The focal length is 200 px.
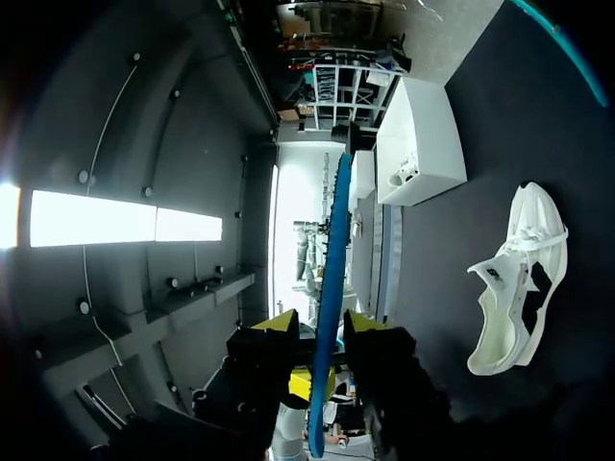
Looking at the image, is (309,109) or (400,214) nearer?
(400,214)

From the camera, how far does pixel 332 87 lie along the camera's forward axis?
2.912 meters

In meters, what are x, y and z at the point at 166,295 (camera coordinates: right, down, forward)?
(-2.279, 0.866, 2.223)

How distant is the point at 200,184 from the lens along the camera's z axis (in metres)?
3.037

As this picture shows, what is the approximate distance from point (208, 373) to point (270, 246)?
11.022 ft

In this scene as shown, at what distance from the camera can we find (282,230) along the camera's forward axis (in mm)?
4888

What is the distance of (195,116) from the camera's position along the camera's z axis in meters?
2.438

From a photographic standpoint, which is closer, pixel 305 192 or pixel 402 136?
pixel 402 136

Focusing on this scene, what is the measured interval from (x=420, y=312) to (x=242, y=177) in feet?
16.694

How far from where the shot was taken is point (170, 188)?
7.480 ft

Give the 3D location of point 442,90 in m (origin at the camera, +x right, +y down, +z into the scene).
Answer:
(0.347, -0.420, 0.389)

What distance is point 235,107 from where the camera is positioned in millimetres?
3353

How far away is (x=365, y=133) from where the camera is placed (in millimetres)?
3636

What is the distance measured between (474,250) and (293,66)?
3.329 meters

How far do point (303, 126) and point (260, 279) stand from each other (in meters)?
4.108

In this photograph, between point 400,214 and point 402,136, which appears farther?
point 400,214

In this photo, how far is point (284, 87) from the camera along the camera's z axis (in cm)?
268.7

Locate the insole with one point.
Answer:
(332, 270)
